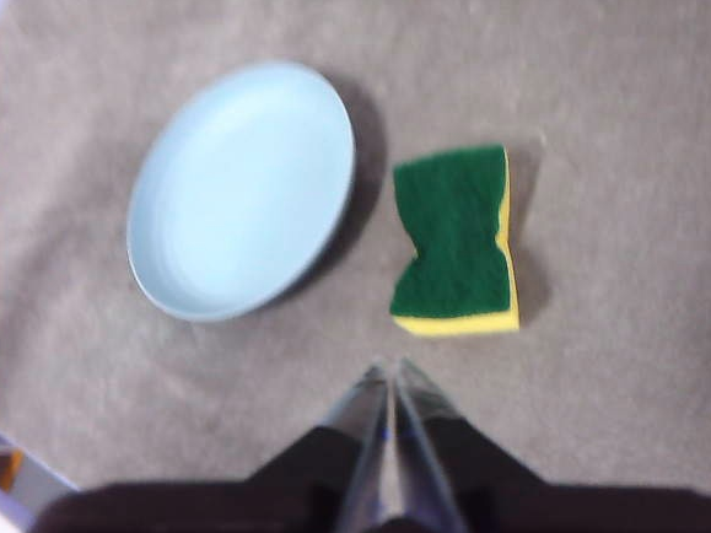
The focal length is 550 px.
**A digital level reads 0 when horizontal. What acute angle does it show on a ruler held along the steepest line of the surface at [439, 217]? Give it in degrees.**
13°.

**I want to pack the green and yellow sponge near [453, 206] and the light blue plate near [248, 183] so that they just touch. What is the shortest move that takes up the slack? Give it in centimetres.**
3.8 cm.

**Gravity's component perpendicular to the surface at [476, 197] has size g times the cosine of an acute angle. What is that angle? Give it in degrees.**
14°.

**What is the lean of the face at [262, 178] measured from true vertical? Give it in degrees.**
89°.

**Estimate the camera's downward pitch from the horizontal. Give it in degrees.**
55°.

